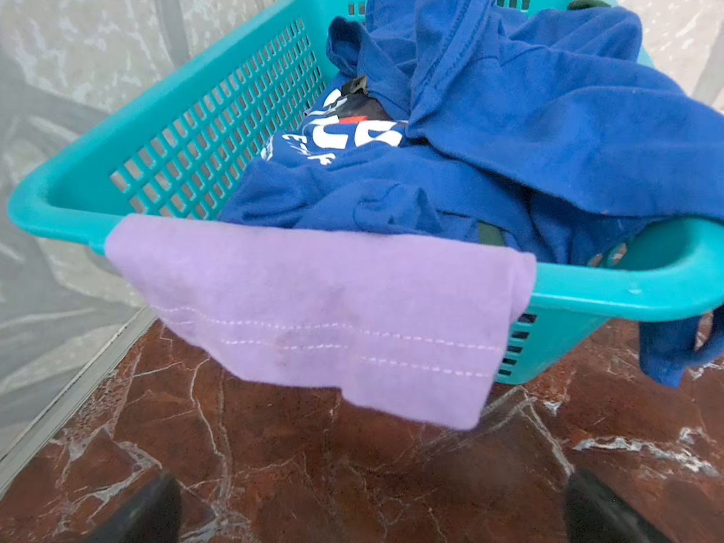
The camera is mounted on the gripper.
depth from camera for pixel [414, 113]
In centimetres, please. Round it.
Its depth is about 18 cm.

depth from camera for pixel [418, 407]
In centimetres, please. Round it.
Its depth is about 10 cm.

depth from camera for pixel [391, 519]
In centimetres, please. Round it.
Its depth is about 16 cm.

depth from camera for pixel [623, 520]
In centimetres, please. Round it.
Its depth is about 7 cm.

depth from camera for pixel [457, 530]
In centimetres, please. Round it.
Its depth is about 16 cm.

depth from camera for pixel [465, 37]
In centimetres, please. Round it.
Its depth is about 17 cm.

